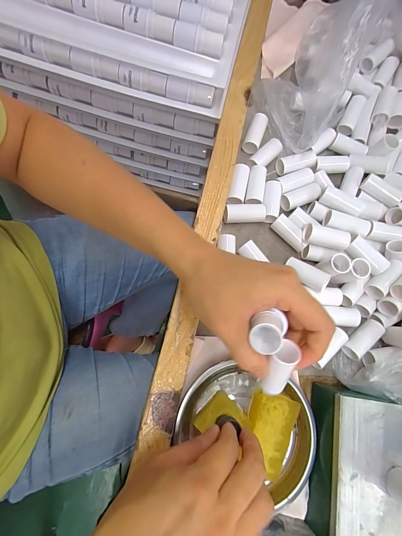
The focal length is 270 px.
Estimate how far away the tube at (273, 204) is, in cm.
32.1
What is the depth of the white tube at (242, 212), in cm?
31.4
